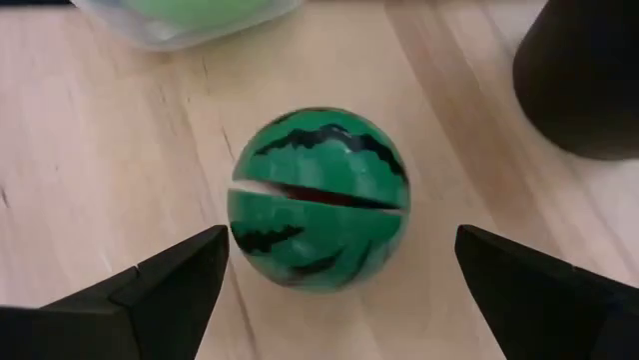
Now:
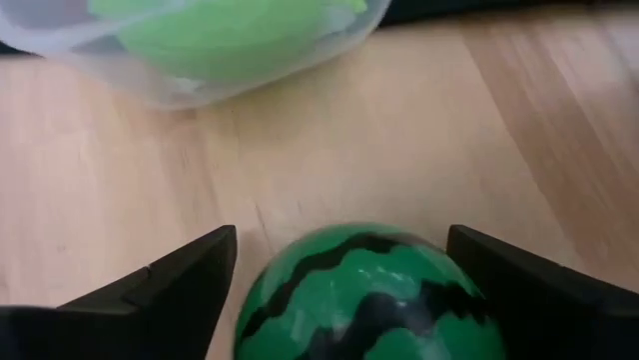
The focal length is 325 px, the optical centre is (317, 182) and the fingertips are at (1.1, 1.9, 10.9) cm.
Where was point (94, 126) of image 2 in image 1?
[81, 67]
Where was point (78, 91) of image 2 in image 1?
[65, 38]
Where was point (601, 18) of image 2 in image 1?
[484, 1]
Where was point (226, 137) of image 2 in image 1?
[196, 79]
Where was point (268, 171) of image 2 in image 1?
[232, 107]
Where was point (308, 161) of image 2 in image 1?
[263, 98]
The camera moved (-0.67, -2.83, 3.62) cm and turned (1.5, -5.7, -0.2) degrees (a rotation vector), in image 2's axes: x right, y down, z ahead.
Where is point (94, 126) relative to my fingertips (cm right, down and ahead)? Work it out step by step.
Same point in image 1: (81, 67)
Lens distortion: small
With the camera's turn undone = (81, 67) rotated by (-1.5, 5.7, 0.2) degrees = (129, 83)
Parallax in y = 83 - 126 = -43 px
Pixels from centre = 83 - 182 = -99 px
Depth = (focal length * move down - pixels from centre * move ahead) / parallax = (325 * (-2.83) - (-99) * 3.62) / (-43) = (-919.75 - (-358.38)) / (-43) = -561.37 / (-43) = 13.1 cm
Right of the camera = (x - centre x) * depth / focal length = (94 - 317) * 13.1 / 325 = -9.0 cm
Down from the camera = (y - centre y) * depth / focal length = (126 - 182) * 13.1 / 325 = -2.3 cm
From the fingertips = (right, down, depth) - fingertips = (-9.0, -2.3, 13.1) - (1.1, 1.9, 10.9) = (-10.1, -4.2, 2.2) cm
Is that point where the fingertips would close? no
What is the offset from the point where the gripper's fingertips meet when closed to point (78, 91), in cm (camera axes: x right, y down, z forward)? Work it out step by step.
Same point in image 1: (65, 38)
Lens distortion: small
With the camera's turn undone = (65, 38) rotated by (-1.5, 5.7, 0.2) degrees = (116, 56)
Parallax in x = 116 - 78 = 38 px
Pixels from centre = 116 - 317 = -201 px
Depth = (focal length * move right - pixels from centre * move ahead) / parallax = (325 * (-0.67) - (-201) * 3.62) / 38 = (-217.75 - (-727.62)) / 38 = 509.87 / 38 = 13.4 cm
Right of the camera: about -10.0 cm
Down from the camera: about -3.8 cm
From the fingertips = (right, down, depth) - fingertips = (-10.0, -3.8, 13.4) - (1.1, 1.9, 10.9) = (-11.1, -5.7, 2.5) cm
Is that point where the fingertips would close? no
